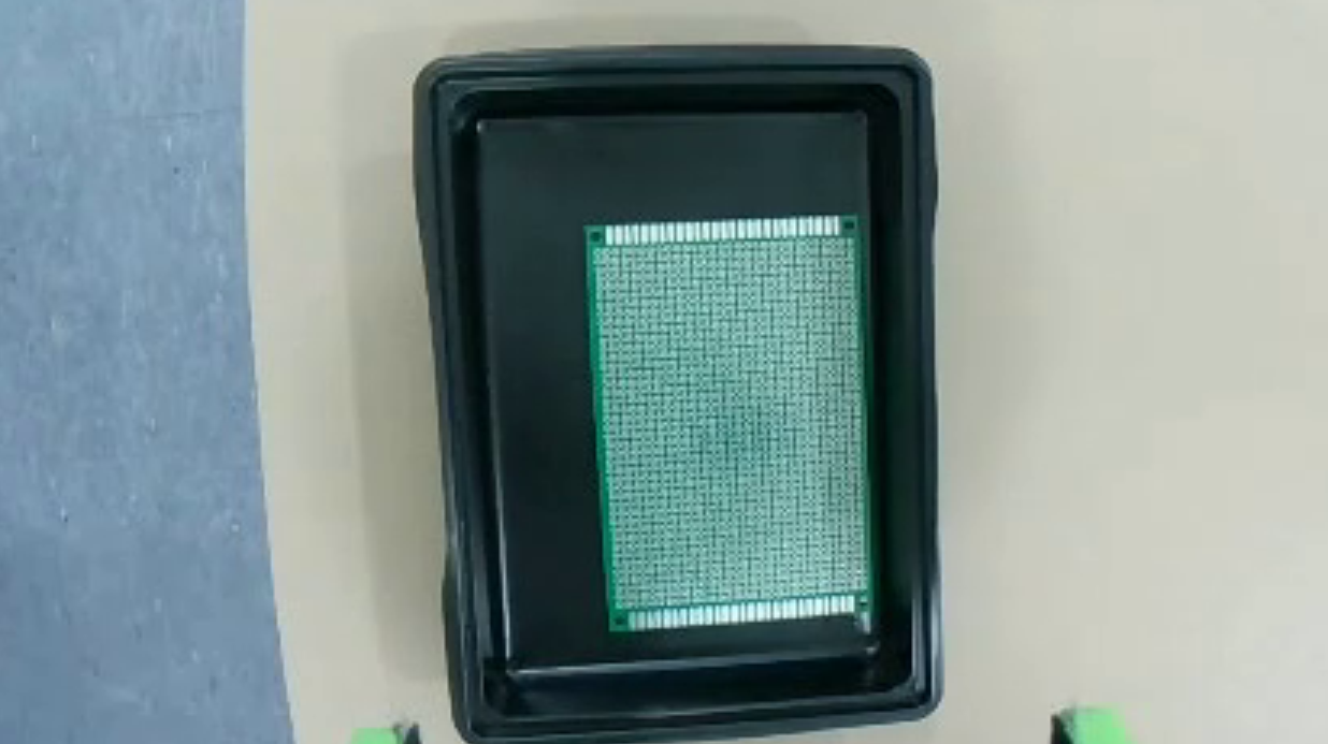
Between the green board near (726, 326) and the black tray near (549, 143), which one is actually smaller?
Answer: green board
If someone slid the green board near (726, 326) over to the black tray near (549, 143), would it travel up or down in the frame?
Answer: up
